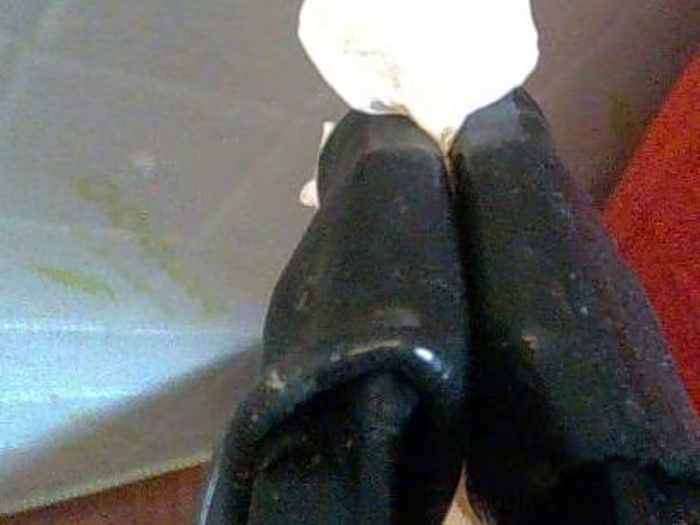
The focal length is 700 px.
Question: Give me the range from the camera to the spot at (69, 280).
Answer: 14.2 in.

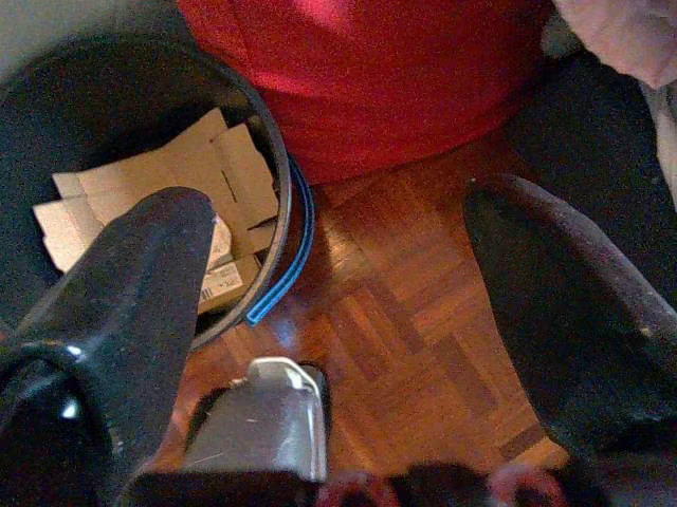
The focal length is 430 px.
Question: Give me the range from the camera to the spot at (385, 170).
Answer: 24.6 in.

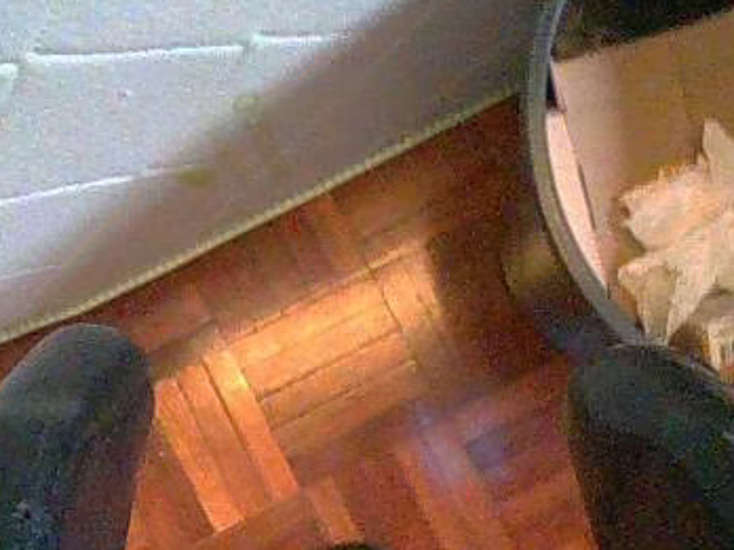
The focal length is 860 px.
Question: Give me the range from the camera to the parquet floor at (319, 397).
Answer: 25.1 in.

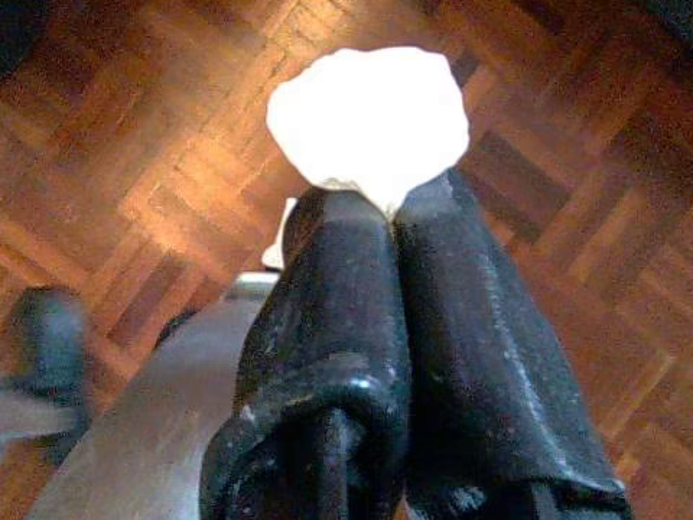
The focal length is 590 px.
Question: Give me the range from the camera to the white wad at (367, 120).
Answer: 3.0 in.

